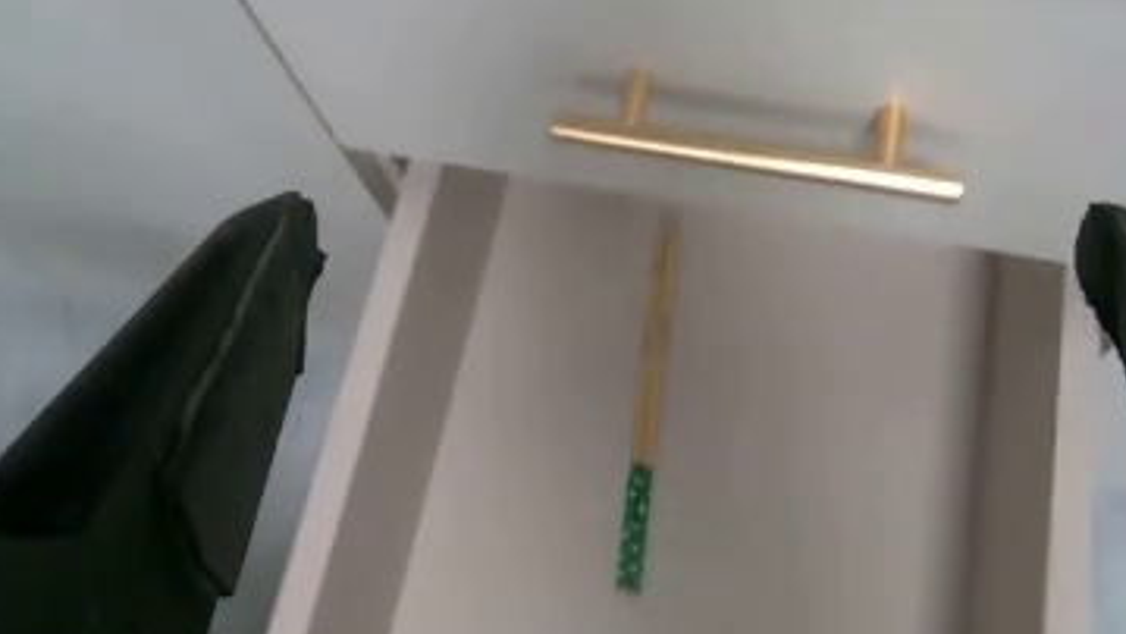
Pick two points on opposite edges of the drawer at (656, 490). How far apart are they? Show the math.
Real size ≈ 38.3 cm
Edges: (318, 476), (1085, 508)
Size in pixels = sqrt((1085 - 318)^2 + (508 - 476)^2) = 768 px
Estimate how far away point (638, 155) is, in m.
0.41
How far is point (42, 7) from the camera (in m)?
0.41
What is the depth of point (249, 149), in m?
0.51
